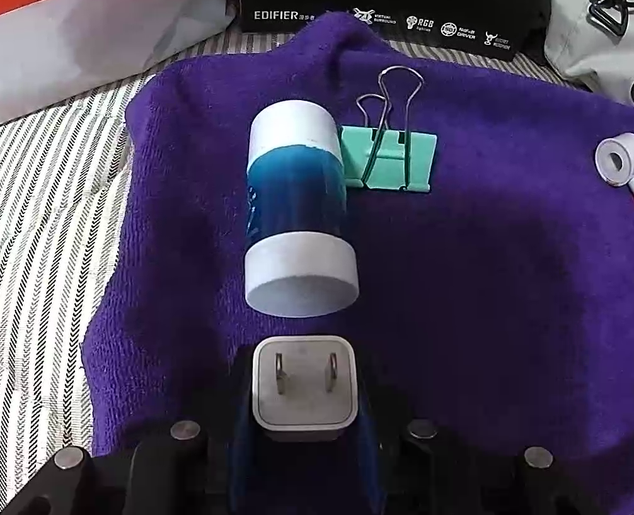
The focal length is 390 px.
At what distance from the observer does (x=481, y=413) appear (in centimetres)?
12.4

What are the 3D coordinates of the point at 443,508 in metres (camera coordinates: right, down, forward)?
(0.023, 0.045, 0.056)

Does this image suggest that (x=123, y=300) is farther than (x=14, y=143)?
No

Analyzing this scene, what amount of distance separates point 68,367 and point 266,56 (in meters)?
0.154

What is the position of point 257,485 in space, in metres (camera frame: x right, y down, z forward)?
(-0.018, 0.072, 0.106)

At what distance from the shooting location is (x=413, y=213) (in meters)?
0.160

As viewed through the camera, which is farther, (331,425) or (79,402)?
(79,402)

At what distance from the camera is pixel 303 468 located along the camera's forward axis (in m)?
0.111

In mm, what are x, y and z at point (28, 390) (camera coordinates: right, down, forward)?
(-113, 53, 115)

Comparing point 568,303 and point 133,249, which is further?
point 568,303

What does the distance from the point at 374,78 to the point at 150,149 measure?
0.350 feet

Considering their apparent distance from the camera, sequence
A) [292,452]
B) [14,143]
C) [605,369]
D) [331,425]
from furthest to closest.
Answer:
[14,143] > [605,369] > [292,452] > [331,425]

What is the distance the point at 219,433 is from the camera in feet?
0.254

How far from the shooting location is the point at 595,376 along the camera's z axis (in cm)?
13.3

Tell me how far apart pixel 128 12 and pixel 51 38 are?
0.135 feet

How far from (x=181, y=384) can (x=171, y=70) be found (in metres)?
0.131

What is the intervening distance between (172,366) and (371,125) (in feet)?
0.451

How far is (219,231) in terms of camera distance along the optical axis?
14.4cm

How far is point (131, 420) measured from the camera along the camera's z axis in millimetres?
85

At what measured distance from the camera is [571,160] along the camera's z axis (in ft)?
0.637

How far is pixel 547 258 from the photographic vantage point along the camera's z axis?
0.158 metres

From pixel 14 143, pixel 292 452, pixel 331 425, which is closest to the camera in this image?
pixel 331 425

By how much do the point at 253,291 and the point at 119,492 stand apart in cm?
6.7
